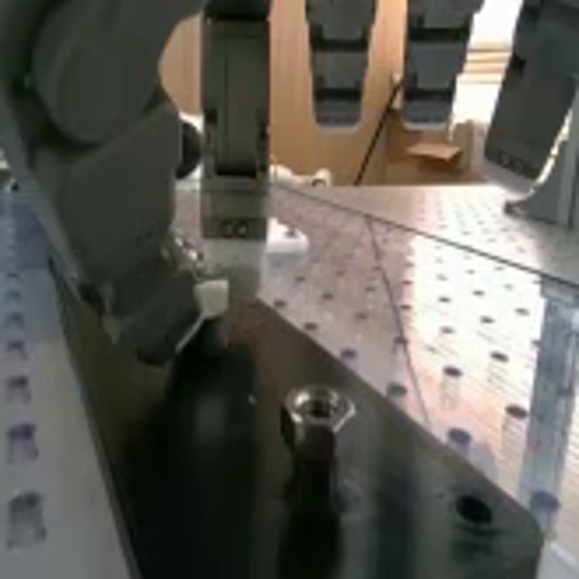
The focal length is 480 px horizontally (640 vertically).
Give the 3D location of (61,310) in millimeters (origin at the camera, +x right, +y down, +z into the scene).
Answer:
(-85, 6, 183)

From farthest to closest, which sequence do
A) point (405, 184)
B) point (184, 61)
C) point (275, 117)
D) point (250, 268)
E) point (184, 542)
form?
point (405, 184) > point (275, 117) > point (184, 61) > point (250, 268) > point (184, 542)

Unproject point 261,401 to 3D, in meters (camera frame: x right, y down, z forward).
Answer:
(-0.007, 0.022, 0.124)

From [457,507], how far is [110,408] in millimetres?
82

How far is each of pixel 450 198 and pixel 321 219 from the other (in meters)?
0.238

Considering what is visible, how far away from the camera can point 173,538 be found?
0.277 feet

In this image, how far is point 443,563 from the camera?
8.1cm

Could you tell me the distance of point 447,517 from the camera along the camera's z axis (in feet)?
0.295

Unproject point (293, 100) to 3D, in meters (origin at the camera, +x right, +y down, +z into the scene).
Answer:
(0.023, -0.901, 3.015)

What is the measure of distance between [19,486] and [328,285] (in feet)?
0.507

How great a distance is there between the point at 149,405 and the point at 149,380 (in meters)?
0.011

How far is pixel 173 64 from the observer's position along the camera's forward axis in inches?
100.17

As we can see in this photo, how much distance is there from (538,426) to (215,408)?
0.089 metres

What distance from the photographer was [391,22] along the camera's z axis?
11.184 ft

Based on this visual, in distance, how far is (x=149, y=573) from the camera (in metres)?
0.078

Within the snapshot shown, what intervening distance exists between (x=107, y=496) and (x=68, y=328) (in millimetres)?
76

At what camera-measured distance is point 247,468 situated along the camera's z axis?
0.101 metres

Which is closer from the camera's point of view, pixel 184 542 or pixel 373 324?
pixel 184 542

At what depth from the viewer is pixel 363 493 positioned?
0.096 meters

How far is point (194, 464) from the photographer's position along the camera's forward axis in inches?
4.00

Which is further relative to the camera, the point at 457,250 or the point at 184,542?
the point at 457,250

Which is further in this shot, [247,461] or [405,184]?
[405,184]

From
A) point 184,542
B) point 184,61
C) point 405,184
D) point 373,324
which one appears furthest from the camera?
point 405,184
